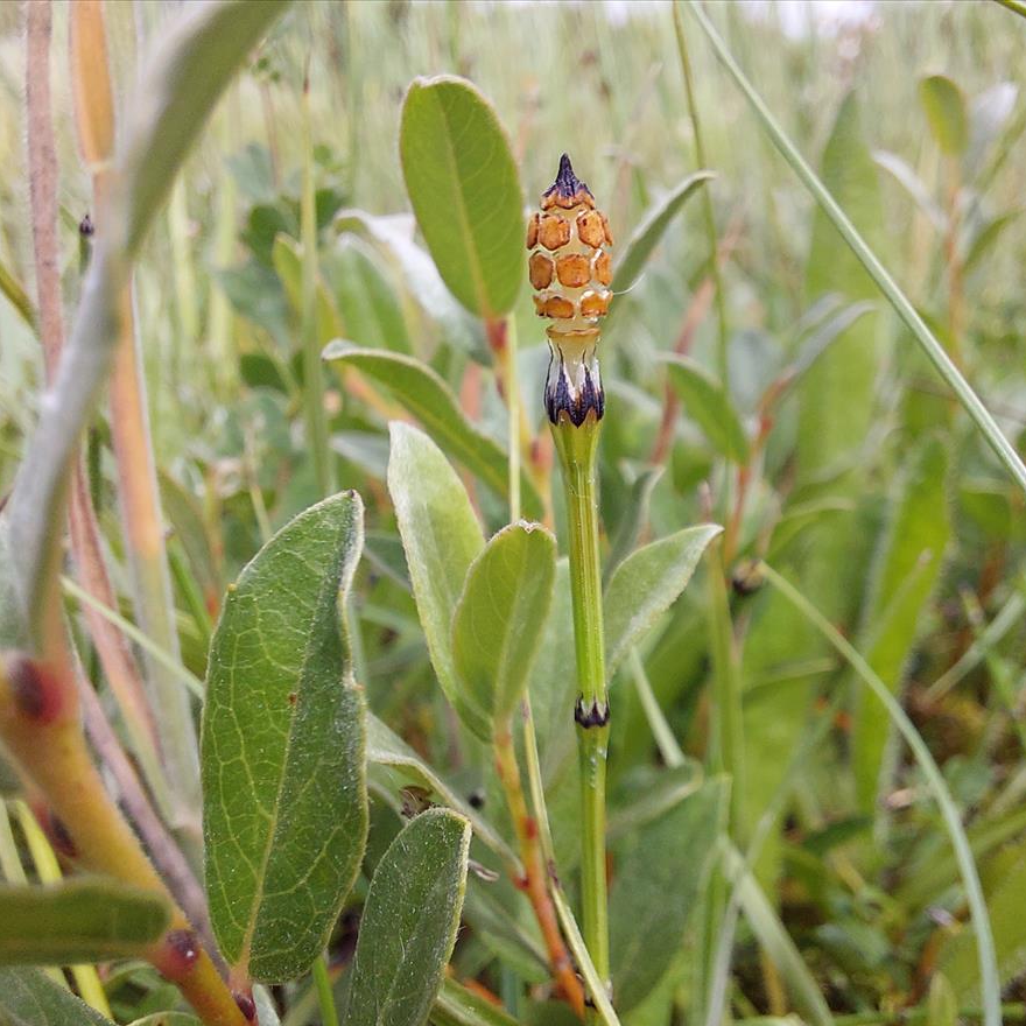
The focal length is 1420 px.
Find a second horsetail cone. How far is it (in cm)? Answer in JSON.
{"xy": [570, 294], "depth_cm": 8.0}
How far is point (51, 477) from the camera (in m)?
0.066
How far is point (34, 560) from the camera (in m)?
0.069
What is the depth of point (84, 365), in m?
0.061
